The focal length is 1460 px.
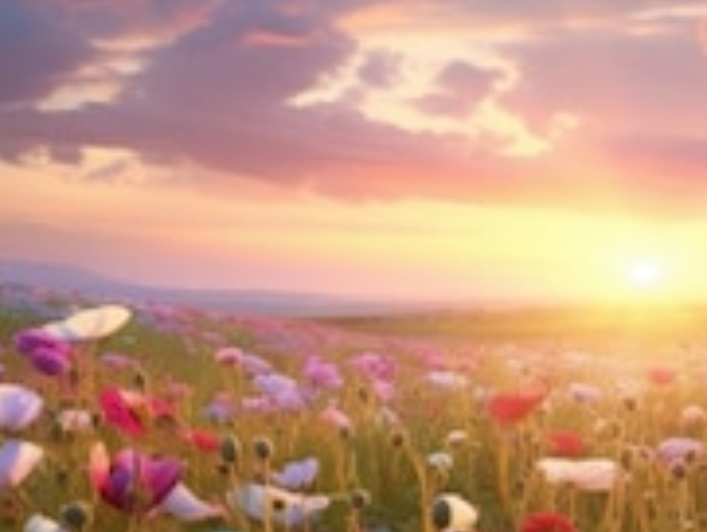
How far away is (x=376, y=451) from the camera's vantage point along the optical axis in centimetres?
561

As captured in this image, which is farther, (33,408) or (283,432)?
(283,432)

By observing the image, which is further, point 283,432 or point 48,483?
point 283,432

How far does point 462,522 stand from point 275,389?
250cm

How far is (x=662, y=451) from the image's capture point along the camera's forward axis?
14.7 ft

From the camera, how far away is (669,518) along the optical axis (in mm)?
4018

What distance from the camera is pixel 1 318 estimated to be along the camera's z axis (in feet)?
66.3

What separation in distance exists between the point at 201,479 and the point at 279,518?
124 cm

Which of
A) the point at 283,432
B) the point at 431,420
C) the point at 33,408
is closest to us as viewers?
the point at 33,408

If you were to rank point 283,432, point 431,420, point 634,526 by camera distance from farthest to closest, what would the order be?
1. point 431,420
2. point 283,432
3. point 634,526

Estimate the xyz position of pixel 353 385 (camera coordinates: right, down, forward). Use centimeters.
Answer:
(1, 65, 800)

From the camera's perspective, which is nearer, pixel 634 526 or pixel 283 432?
pixel 634 526

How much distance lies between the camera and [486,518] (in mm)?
4531

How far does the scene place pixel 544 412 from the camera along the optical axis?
6977 millimetres

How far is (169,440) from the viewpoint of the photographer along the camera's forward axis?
18.9 feet

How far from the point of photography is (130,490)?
2.74 meters

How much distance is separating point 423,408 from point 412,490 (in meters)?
2.75

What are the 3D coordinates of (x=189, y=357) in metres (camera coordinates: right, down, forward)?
(-1.92, 1.10, 17.68)

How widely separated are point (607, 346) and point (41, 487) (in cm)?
2522

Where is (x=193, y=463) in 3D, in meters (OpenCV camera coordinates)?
(-0.54, 0.68, 5.10)

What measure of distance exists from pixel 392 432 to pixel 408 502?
0.79m

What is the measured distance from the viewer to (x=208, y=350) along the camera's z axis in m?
18.0

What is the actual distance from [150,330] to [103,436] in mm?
14077
